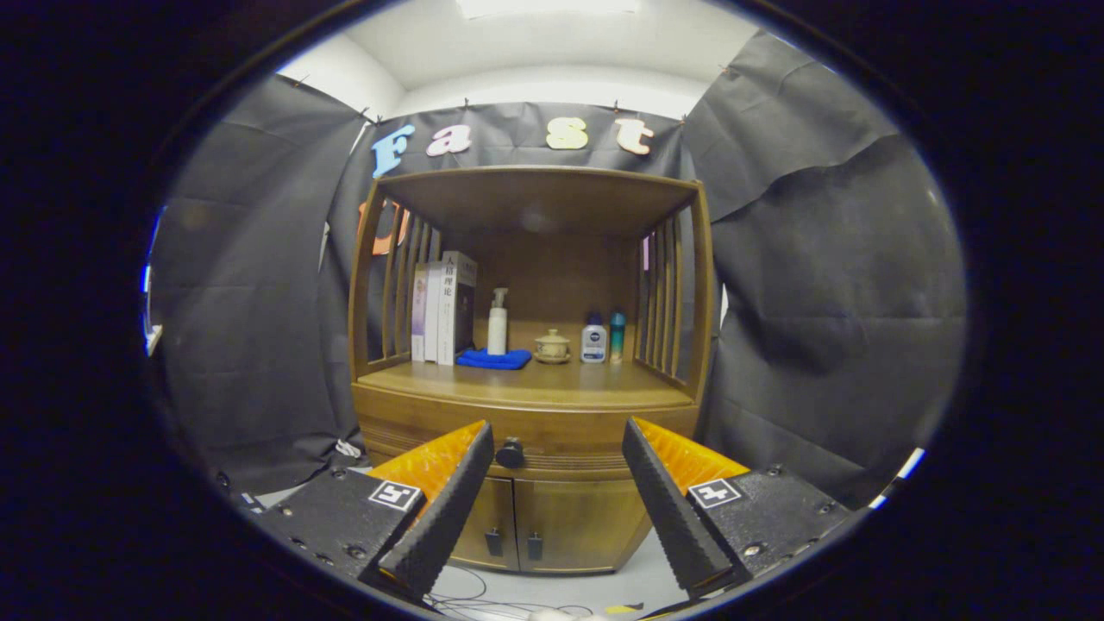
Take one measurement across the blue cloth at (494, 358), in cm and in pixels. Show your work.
Real size ≈ 15.5 cm
Endpoints: (457, 358), (529, 359)
Size in pixels = √((529 - 457)² + (359 - 358)²) = 72 px
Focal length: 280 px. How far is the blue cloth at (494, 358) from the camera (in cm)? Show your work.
Distance = focal length · real size / size in pixels = 280 · 15.5 / 72 = 60.3 cm
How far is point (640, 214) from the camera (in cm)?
51.9
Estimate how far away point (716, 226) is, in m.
0.936
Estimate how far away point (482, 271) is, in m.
0.695
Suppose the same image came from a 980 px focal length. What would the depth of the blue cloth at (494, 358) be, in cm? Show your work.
Distance = focal length · real size / size in pixels = 980 · 15.5 / 72 = 211.0 cm
